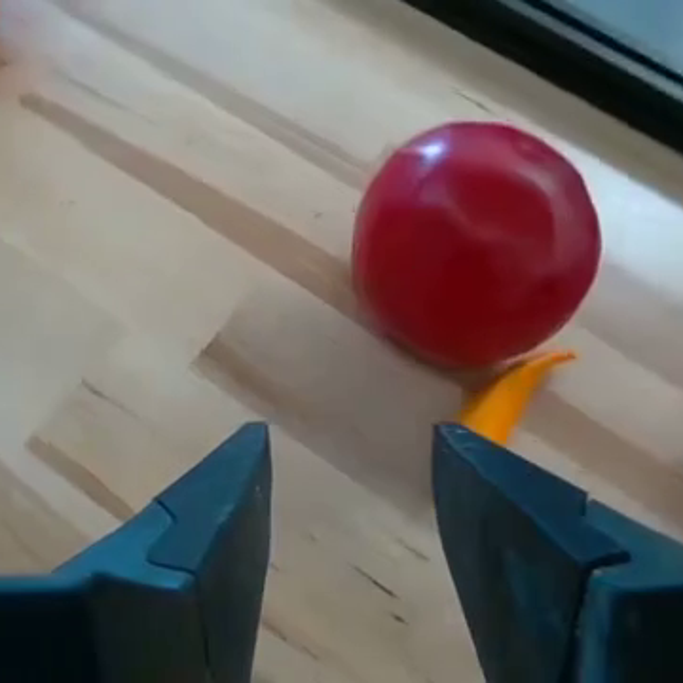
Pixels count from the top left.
Prompt: Which of the red tomato at [475, 238] or the thin orange carrot survives longer if the picture is cropped downward from its top?
Response: The thin orange carrot

Prompt: Is the thin orange carrot's pixel x-coordinate less than half the image width?
Response: No

